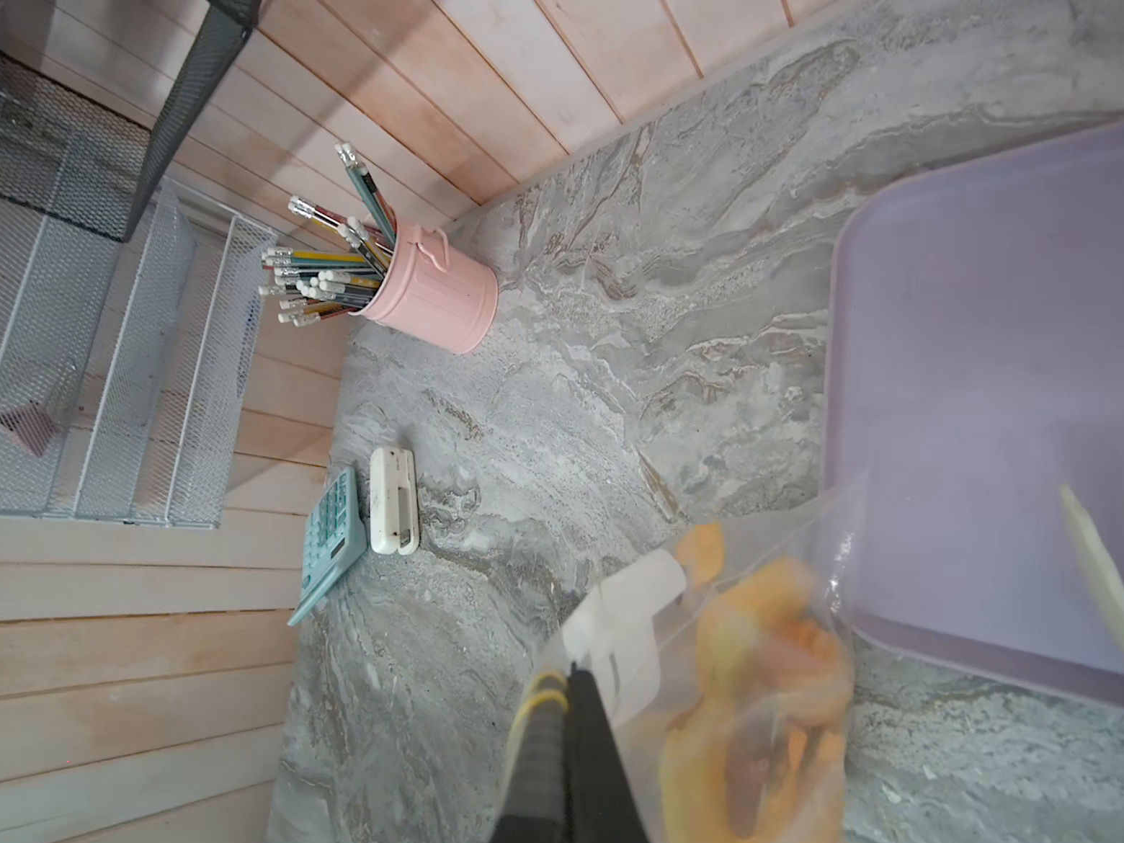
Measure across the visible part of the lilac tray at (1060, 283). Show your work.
True span ≈ 22.5 cm
Edge pixels: (1056, 139), (1056, 692)
Span in pixels = 692 - 139 = 553 px
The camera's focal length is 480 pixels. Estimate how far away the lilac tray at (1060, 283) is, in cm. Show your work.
Distance from the camera = focal length × true span / span in pixels = 480 × 22.5 / 553 = 19.5 cm
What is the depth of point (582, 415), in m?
0.39
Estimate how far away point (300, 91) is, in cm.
45.4
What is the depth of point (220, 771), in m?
0.61
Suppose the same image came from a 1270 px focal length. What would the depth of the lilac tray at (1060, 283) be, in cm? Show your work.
Distance from the camera = focal length × true span / span in pixels = 1270 × 22.5 / 553 = 51.7 cm
